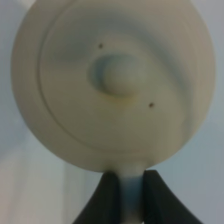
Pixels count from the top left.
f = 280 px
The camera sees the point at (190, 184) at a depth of 13.8 inches.
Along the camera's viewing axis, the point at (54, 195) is 12.6 inches out.
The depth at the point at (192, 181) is 13.8 inches.
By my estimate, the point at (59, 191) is 12.9 inches from the camera.
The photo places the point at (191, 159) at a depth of 13.6 inches.
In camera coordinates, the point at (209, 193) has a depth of 14.1 inches.
